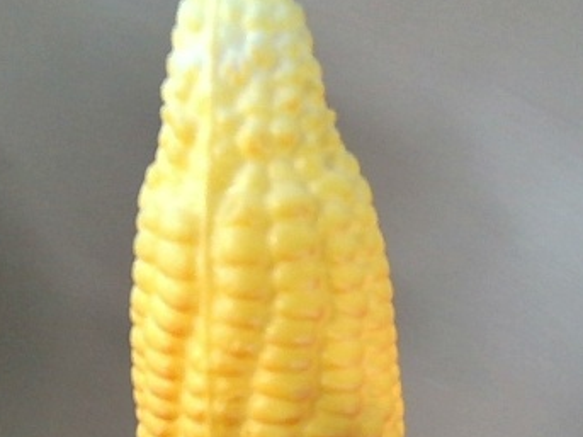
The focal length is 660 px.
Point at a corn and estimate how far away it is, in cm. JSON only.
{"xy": [264, 366], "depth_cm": 8.8}
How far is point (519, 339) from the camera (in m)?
0.321
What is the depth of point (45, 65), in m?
0.326
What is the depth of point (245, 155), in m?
0.083
